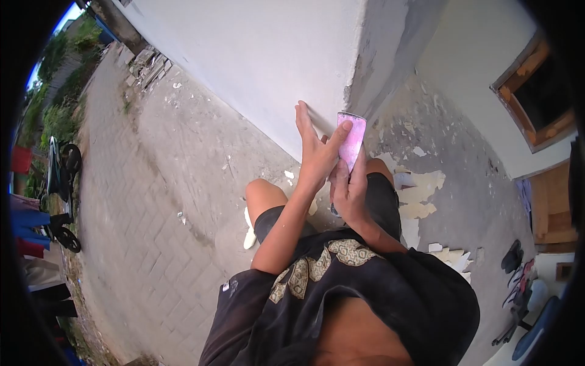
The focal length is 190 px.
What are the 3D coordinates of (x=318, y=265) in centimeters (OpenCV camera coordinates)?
(3.8, 15.3, 32.5)

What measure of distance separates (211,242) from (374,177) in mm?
858

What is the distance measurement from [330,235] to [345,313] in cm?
29.7

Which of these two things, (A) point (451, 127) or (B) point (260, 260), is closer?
(B) point (260, 260)

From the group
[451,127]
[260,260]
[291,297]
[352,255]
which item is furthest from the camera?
[451,127]

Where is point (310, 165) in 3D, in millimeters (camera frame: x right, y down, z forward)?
(19, -28, 279)

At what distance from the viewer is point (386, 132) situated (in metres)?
0.784

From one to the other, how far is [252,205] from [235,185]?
14.07 inches

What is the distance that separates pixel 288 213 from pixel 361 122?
183 mm

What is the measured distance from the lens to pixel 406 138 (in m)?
0.764

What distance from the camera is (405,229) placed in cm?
72.5

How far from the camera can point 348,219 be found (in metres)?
0.314

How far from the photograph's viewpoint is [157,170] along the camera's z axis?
1.032 m

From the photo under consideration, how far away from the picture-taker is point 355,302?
0.649 ft

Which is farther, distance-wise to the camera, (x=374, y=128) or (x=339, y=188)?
(x=374, y=128)

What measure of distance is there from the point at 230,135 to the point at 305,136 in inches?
30.72

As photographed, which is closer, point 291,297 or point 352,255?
point 291,297

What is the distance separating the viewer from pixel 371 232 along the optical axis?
1.060ft

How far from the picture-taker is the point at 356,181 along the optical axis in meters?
0.288

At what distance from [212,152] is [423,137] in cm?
110.7

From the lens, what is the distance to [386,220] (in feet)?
1.731

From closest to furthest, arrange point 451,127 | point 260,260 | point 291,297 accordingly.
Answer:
point 291,297 < point 260,260 < point 451,127

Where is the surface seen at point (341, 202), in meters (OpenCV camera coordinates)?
(0.071, 0.030, 0.301)
